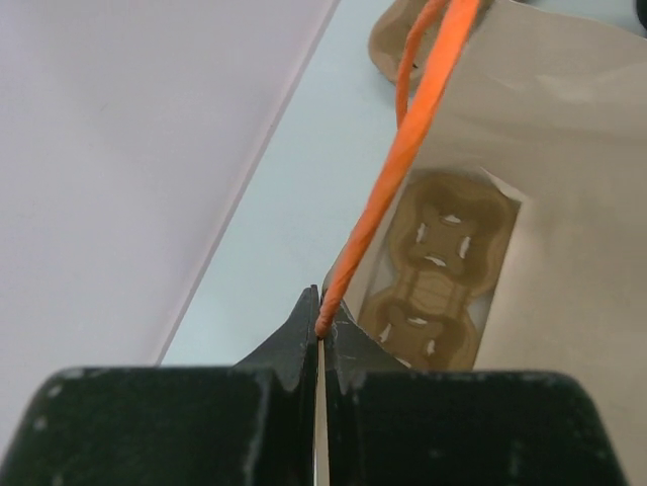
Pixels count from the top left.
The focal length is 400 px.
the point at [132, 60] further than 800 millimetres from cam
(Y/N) N
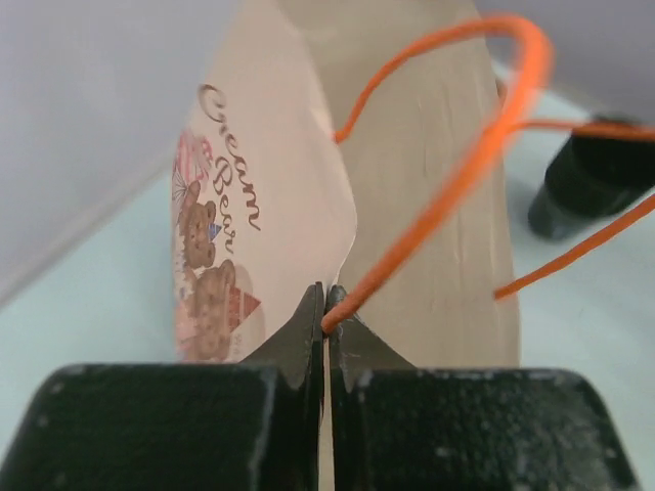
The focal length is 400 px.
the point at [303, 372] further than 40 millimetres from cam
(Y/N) Y
